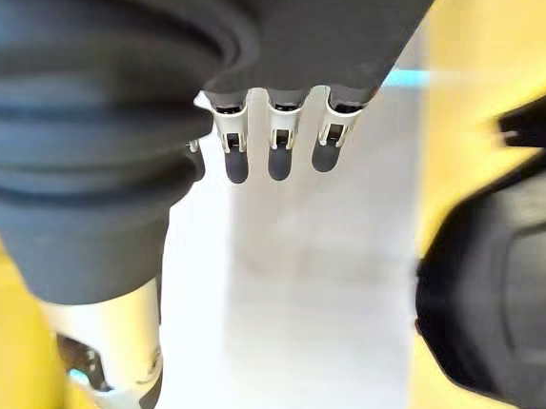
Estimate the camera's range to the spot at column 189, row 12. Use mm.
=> 50 mm.
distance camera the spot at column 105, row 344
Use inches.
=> 2.8 in.
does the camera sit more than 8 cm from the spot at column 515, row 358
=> Yes.
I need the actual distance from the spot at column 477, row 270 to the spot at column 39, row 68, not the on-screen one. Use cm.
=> 24.8 cm.
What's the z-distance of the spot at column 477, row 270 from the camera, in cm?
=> 20.8 cm.
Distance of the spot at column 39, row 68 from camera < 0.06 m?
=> Yes.
